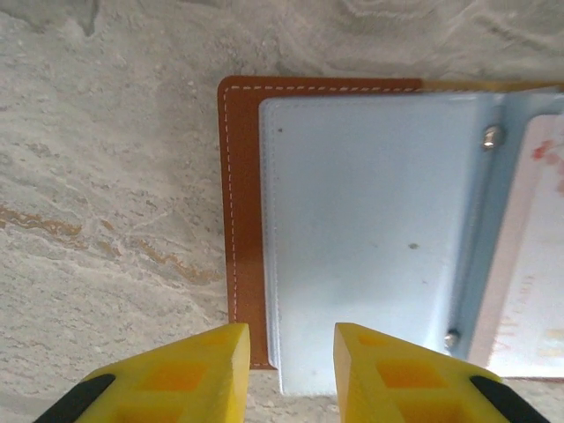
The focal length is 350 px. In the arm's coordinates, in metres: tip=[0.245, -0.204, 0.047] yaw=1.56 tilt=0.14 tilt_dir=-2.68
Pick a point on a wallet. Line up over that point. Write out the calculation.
Wallet: at (367, 187)
Going straight down, the gripper lands at: (295, 298)
Offset right in the image ≈ 0.021 m
Offset up in the image ≈ 0.037 m
Image right, in the arm's axes = (cos(yaw), sin(yaw)) = (cos(1.56), sin(1.56)) = (0.011, 1.000)
Image up, in the arm's axes = (-sin(yaw), cos(yaw)) = (-1.000, 0.011)
Move = offset right · image right + offset up · image up = 0.021 · (0.011, 1.000) + 0.037 · (-1.000, 0.011) = (-0.037, 0.021) m
Goal = tip + move = (0.245, -0.204) + (-0.037, 0.021) = (0.208, -0.183) m
Distance to move = √((-0.037)² + 0.021²) = 0.043 m
Lined up already (within 0.02 m)? 0.043 ≥ 0.02, so no
